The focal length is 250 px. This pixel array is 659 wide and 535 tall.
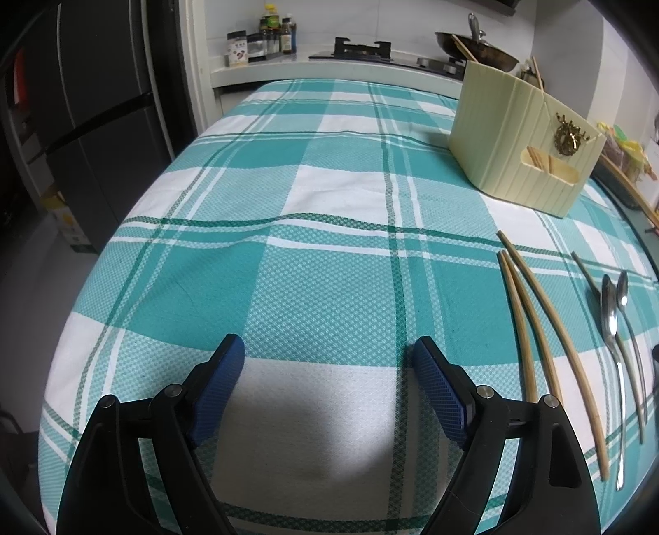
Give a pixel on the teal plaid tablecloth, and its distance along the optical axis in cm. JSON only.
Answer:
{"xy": [329, 267], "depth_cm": 14.8}

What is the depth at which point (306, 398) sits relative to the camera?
0.338ft

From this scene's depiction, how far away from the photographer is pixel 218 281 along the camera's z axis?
0.139 meters

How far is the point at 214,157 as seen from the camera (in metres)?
0.233

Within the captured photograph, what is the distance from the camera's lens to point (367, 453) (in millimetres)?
87

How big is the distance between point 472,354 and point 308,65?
65.1cm

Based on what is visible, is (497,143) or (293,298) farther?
(497,143)

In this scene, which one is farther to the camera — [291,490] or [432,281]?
[432,281]

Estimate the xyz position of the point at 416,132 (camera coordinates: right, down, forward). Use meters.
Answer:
(0.122, -0.191, 0.293)

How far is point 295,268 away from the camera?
0.146 m

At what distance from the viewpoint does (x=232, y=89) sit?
1.685ft

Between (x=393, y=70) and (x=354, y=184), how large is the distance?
1.634ft

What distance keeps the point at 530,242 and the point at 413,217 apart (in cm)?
11.8

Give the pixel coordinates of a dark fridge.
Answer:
(82, 123)

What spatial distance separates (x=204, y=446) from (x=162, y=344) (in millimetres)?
59

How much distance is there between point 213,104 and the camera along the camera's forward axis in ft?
1.715

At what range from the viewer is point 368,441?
0.298ft

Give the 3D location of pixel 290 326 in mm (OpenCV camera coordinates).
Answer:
(-18, 27, 124)

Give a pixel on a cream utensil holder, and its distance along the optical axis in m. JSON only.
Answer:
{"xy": [515, 140], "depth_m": 0.155}

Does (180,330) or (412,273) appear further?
(412,273)
